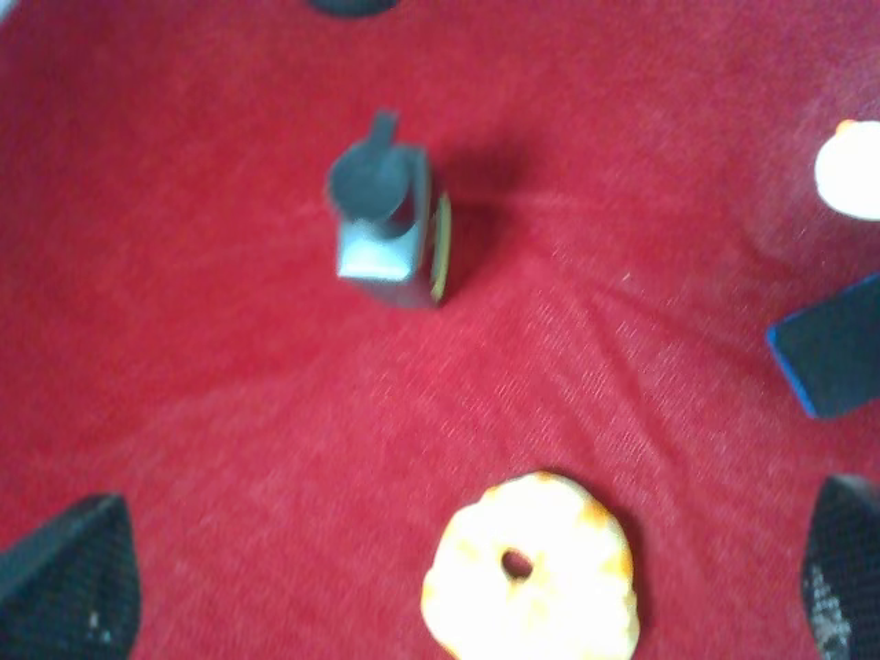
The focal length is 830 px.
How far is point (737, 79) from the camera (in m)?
0.437
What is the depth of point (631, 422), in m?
0.439
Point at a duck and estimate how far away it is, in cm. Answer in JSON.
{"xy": [849, 169], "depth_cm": 41.6}
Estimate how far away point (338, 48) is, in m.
0.462
